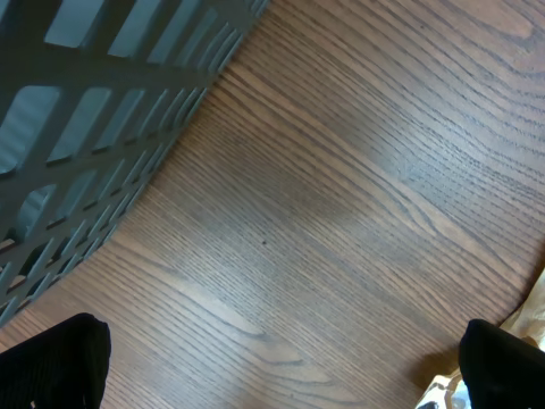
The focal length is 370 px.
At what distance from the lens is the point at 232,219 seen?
28.5 centimetres

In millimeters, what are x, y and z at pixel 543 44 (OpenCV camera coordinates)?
(168, -99, 222)

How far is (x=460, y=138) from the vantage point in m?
0.243

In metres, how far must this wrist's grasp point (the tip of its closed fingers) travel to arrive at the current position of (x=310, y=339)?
0.219

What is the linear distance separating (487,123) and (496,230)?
0.075 metres

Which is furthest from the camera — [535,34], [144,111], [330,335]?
[330,335]

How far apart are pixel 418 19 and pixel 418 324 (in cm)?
21.6

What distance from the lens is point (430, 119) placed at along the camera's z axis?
9.60 inches

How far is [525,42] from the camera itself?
0.734 feet

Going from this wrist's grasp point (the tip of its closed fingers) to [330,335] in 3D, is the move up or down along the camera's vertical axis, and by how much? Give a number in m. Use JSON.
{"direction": "down", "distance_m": 0.072}

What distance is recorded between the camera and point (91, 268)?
12.55 inches

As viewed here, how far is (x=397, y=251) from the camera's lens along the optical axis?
0.884 feet

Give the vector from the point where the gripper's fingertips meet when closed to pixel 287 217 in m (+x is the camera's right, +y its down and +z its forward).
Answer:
(0.010, -0.024, 0.182)

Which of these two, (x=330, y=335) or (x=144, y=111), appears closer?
(x=144, y=111)

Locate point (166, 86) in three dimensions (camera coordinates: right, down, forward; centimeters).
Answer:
(-4.8, -5.3, 16.7)

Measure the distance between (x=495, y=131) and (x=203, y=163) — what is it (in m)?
0.204

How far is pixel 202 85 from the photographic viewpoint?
22.4cm

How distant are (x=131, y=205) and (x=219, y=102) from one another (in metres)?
0.100

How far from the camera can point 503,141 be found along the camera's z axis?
0.785 feet

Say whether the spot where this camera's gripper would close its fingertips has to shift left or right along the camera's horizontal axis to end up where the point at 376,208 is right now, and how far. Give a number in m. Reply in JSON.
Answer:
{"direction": "right", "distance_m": 0.074}

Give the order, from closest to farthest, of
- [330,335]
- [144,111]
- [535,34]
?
1. [144,111]
2. [535,34]
3. [330,335]

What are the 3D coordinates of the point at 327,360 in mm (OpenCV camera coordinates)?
(45, 128, 301)

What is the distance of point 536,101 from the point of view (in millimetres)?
230

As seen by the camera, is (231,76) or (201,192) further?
(201,192)

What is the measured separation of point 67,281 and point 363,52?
1.001 ft

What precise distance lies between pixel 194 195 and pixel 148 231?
2.03 inches

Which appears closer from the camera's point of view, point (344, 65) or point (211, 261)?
point (344, 65)
